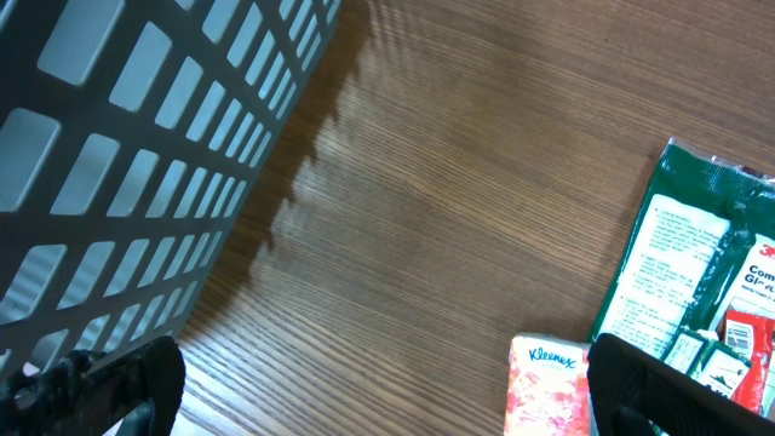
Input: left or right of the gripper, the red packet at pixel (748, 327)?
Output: Right
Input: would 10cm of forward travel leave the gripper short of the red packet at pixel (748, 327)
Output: Yes
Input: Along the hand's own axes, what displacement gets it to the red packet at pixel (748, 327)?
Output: Right by 24.8cm / down by 11.2cm / forward by 13.7cm
